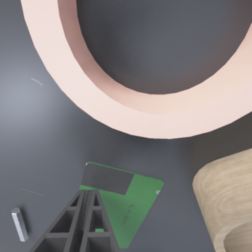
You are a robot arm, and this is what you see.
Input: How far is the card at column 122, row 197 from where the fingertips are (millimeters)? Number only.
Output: 25
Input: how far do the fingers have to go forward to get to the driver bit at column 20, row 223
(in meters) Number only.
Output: 0.006
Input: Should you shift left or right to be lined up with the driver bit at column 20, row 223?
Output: left
